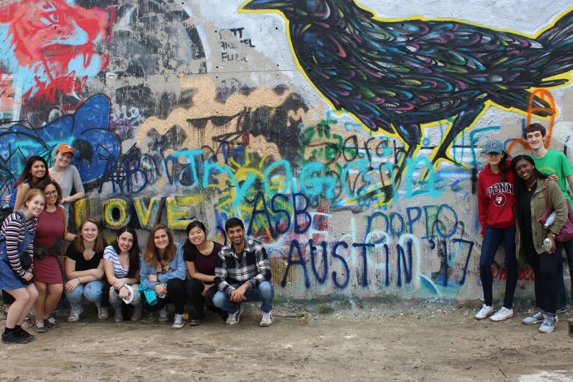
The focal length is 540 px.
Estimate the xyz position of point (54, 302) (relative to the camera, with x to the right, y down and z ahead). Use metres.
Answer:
(-2.38, 1.15, 5.54)

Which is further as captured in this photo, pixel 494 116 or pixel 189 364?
pixel 494 116

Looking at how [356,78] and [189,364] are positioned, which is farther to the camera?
[356,78]

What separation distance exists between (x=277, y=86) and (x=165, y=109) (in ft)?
4.22

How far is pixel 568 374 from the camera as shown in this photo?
154 inches

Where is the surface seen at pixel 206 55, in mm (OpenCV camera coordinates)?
(-878, -1485, 5939)

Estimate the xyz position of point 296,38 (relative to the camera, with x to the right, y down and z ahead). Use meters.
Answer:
(0.11, -1.65, 5.81)

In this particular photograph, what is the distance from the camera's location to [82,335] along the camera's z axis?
17.1 feet

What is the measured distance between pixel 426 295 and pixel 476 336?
845mm

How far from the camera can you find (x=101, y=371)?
421 cm

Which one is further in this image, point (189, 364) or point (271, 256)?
point (271, 256)

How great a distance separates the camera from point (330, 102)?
18.9 ft

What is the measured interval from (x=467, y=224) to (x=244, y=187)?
243 centimetres

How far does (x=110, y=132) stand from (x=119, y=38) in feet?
3.45

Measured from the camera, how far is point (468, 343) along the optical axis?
4749mm

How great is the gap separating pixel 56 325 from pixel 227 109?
2.87 m

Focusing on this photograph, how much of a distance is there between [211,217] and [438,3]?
334cm

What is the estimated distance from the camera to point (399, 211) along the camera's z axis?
5701 mm

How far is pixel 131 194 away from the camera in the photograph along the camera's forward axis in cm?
607

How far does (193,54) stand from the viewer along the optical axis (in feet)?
19.6

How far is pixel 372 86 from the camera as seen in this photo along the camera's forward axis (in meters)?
5.70
